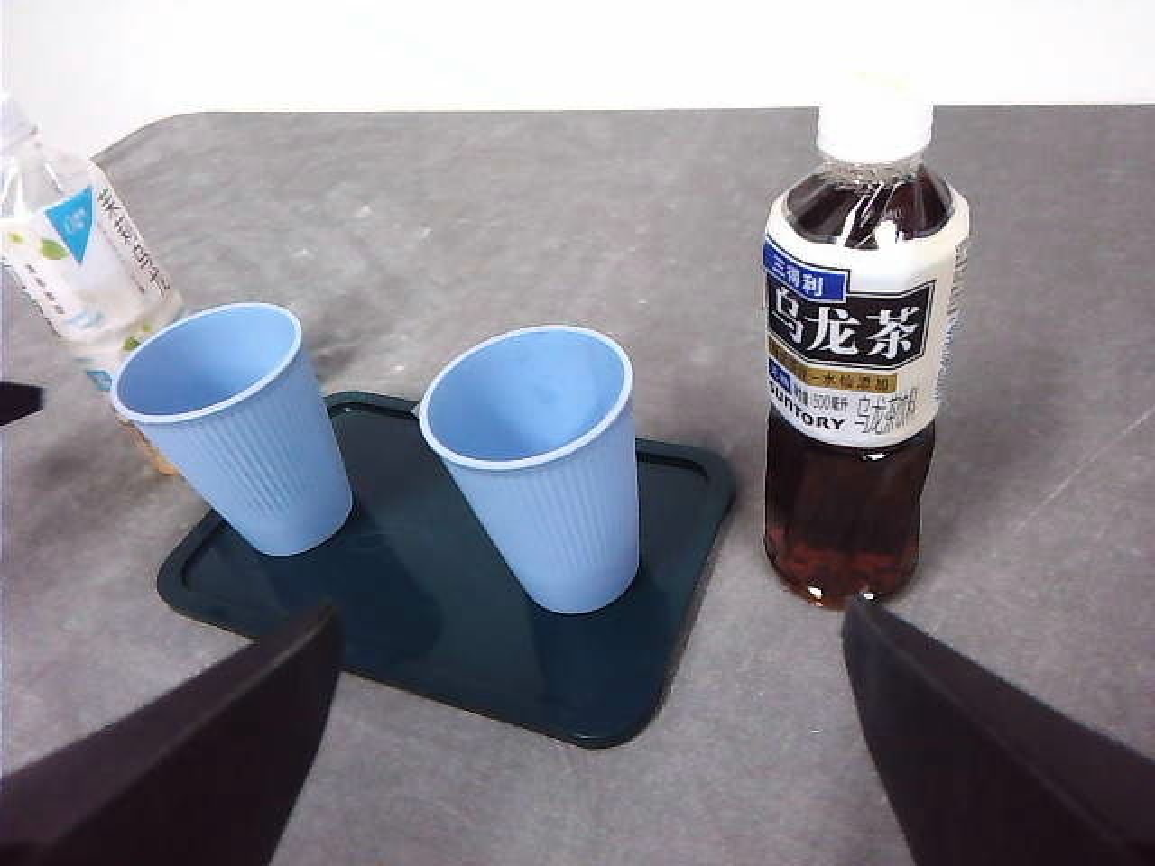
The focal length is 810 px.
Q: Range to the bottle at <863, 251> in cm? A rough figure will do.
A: approximately 22 cm
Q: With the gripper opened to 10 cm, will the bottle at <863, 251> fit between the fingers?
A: yes
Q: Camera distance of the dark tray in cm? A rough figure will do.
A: approximately 36 cm
